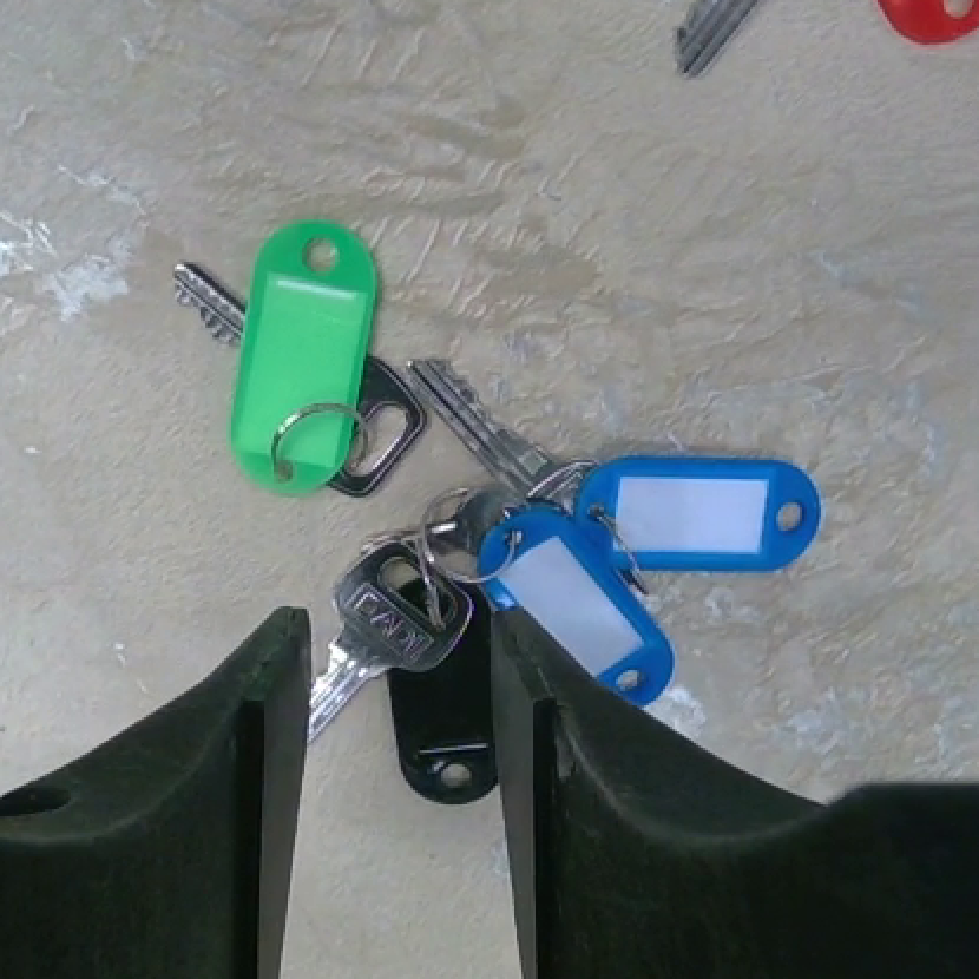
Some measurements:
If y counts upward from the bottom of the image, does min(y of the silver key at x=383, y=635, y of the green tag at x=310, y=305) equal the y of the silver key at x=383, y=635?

yes

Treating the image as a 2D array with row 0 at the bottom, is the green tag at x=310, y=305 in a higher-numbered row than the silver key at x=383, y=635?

yes

